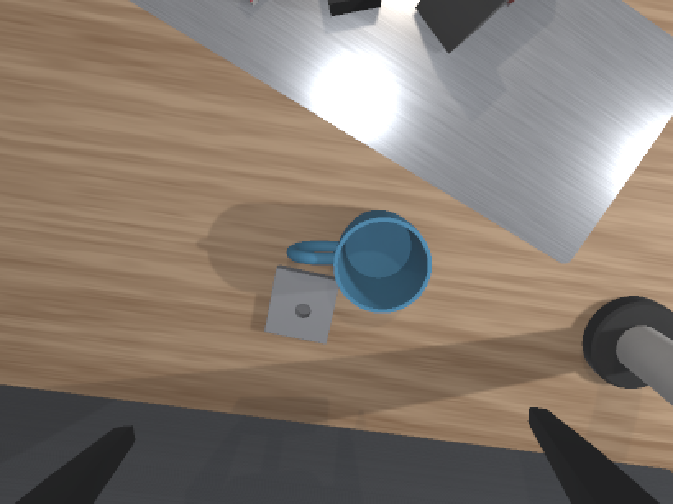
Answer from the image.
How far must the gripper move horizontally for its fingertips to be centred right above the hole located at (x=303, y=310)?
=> around 9.0 cm
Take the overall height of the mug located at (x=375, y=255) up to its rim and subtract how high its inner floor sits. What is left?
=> around 7.7 cm
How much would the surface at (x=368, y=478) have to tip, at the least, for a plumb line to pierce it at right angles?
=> around 90 deg
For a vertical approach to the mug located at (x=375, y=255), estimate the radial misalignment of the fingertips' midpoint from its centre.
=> around 3.2 cm
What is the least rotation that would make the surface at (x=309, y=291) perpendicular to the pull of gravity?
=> around 0 deg
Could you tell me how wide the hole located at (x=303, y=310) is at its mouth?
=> around 1.4 cm
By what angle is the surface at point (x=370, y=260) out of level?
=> around 0 deg
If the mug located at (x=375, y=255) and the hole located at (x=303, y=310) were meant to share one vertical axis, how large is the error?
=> around 9.2 cm
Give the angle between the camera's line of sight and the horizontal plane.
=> around 78 deg
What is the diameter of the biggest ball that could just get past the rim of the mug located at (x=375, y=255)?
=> around 6.8 cm
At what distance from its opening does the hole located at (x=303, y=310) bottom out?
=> around 1.1 cm
